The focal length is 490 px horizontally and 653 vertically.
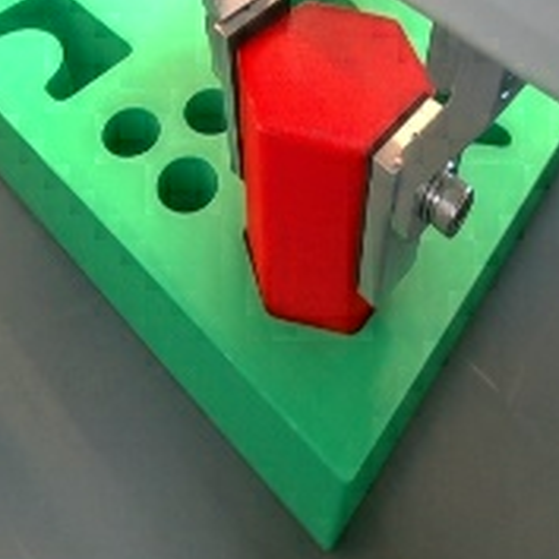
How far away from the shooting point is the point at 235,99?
0.138 m

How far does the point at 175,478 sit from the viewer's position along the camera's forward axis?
183 millimetres

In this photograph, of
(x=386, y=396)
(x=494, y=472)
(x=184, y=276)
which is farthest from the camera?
(x=494, y=472)

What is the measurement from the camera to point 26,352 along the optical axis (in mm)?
208

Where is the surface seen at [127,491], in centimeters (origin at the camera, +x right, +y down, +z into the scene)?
(-5.6, 5.9, 18.0)

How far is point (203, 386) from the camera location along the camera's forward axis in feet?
0.577

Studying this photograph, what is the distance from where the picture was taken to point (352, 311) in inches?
5.59

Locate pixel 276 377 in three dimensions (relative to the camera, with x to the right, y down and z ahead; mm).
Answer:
(-1, 21, 142)

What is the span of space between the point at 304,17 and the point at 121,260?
0.091 metres

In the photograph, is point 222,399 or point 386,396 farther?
point 222,399

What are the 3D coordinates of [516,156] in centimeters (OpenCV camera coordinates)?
(9.3, -3.6, 19.3)

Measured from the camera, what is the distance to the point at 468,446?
0.630 feet

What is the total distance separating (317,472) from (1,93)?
17.5 cm

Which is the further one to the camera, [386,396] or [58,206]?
[58,206]

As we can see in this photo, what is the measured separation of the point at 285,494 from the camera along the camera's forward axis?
0.554 ft

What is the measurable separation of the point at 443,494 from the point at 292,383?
8.1 centimetres

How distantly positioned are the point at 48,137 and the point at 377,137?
142mm

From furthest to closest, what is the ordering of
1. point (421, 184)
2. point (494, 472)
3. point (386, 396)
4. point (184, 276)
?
point (494, 472), point (184, 276), point (386, 396), point (421, 184)

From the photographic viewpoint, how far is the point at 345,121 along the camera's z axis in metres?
0.115

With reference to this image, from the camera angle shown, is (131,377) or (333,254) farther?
(131,377)

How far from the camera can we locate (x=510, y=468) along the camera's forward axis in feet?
0.616

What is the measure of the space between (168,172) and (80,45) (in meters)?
0.108
